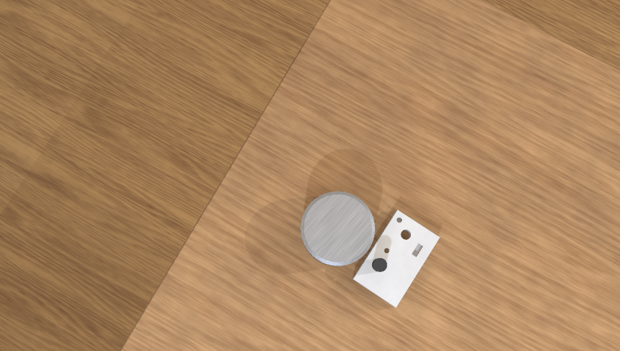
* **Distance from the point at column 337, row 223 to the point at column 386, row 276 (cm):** 9
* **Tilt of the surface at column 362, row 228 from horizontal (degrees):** 0
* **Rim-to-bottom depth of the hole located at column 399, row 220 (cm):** 1
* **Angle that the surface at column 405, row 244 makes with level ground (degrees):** 0
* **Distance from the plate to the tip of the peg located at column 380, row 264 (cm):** 2
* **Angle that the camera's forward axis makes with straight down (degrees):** 9
